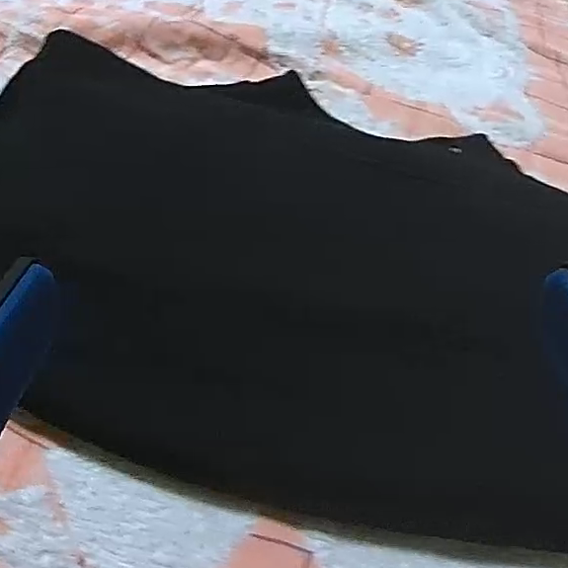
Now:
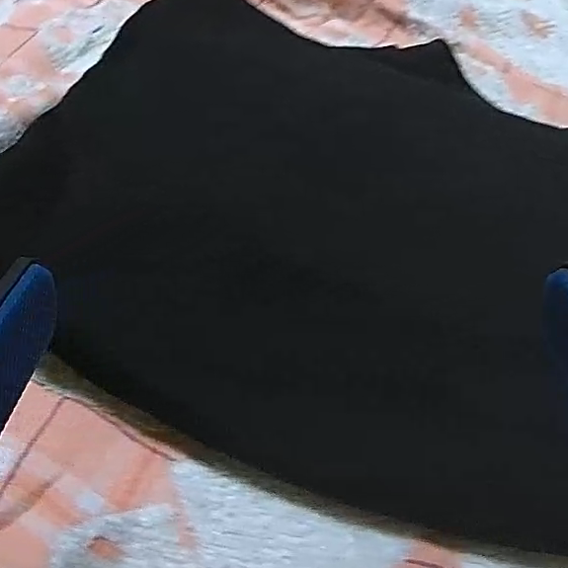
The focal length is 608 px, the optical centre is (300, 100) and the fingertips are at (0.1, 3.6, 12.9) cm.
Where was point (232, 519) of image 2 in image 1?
[95, 496]
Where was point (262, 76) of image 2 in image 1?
[131, 118]
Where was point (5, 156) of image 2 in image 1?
out of view
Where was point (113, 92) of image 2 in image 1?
out of view
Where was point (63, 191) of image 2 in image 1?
out of view
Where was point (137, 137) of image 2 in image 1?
[15, 182]
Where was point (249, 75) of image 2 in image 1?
[112, 120]
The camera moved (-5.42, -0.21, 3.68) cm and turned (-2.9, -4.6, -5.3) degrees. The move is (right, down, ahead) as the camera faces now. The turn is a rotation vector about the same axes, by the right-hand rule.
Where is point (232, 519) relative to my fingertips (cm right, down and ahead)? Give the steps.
Match in image 1: (95, 496)
Lens distortion: too large to triangulate
Depth ≈ 16.6 cm
Right of the camera ≈ -2.3 cm
Down from the camera ≈ 13.9 cm
From the fingertips = (right, down, depth) - fingertips = (-2.3, 13.9, 16.6) - (0.1, 3.6, 12.9) = (-2.4, 10.3, 3.7) cm
Between the fingers? no
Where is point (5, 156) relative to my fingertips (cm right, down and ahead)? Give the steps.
Match in image 1: out of view, so can't triangulate
Depth ≈ 23.2 cm
Right of the camera ≈ -12.3 cm
Down from the camera ≈ 2.4 cm
From the fingertips = (right, down, depth) - fingertips = (-12.3, 2.4, 23.2) - (0.1, 3.6, 12.9) = (-12.4, -1.2, 10.3) cm
Between the fingers? no
